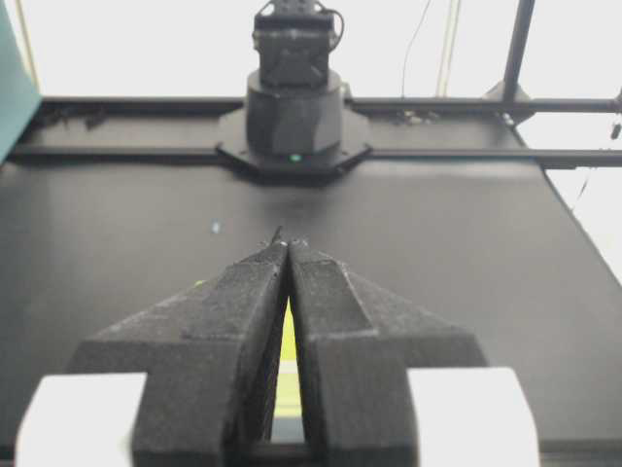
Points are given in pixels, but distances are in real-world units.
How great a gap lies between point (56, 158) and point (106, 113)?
15.0 cm

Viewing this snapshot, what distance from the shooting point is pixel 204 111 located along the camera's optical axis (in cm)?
86.0

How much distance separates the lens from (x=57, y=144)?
766 mm

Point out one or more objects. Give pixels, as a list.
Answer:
- towel (289, 335)

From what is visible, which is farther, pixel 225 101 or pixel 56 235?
pixel 225 101

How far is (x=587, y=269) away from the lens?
0.543 metres

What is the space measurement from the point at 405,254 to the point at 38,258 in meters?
0.330

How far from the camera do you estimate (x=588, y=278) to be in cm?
53.3

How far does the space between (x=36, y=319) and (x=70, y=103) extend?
472mm

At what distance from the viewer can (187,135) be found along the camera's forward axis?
794mm

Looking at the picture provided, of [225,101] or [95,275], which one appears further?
[225,101]

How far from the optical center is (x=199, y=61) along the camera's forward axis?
94.8 centimetres

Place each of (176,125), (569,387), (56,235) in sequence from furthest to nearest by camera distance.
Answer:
1. (176,125)
2. (56,235)
3. (569,387)

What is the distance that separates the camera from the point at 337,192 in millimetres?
663

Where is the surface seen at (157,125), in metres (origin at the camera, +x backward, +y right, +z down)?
(-0.823, -0.189, -0.139)

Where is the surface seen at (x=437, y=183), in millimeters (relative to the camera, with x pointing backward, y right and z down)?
(-682, 152, -51)

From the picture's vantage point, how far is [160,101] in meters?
0.859

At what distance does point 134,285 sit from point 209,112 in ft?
1.323
